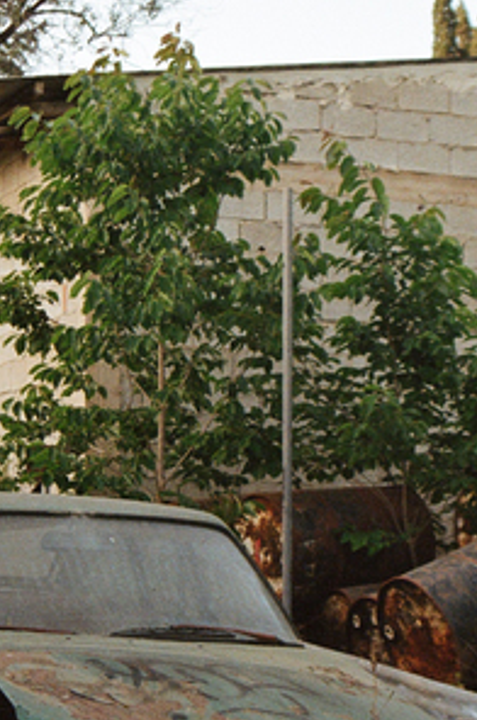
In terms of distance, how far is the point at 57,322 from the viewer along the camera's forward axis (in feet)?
31.5

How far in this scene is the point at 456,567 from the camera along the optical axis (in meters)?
7.32

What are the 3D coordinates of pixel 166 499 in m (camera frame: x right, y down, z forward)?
(-0.42, 0.81, 8.24)

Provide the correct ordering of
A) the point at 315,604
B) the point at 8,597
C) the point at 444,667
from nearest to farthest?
the point at 8,597
the point at 444,667
the point at 315,604

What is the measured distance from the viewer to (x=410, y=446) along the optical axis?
8.33 meters

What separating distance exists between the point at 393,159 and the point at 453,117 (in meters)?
0.65

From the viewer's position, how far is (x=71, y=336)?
8414 mm

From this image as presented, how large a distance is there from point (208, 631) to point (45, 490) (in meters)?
5.14

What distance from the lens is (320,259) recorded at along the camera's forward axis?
8.39 meters

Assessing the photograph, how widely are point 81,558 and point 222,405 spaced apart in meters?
3.90

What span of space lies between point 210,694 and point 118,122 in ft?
16.1

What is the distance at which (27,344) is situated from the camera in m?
9.20

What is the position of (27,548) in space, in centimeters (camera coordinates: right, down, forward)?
(-67, 60, 446)

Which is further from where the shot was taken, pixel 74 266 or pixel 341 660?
pixel 74 266

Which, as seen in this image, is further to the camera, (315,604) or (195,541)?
(315,604)

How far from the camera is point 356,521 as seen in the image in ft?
28.3

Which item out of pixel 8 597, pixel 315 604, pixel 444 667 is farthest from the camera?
pixel 315 604

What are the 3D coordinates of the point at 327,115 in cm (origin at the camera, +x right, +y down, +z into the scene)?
(65, -180, 1074)

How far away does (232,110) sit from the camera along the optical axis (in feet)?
27.5

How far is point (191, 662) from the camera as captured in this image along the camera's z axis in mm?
3889

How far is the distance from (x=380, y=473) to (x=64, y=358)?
2.50 m

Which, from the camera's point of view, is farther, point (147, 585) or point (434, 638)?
point (434, 638)

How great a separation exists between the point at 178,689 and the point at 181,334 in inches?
183
